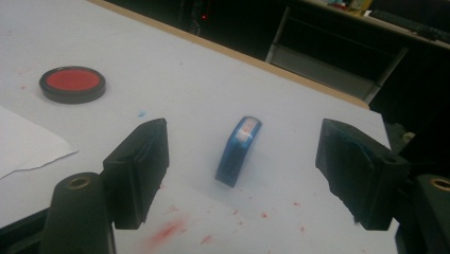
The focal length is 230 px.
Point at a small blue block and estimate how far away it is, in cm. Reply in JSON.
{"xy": [239, 151], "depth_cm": 20.4}
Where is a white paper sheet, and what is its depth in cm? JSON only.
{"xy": [23, 144], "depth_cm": 20.9}
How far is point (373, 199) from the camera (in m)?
0.07
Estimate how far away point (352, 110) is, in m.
0.42
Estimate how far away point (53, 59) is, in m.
0.33
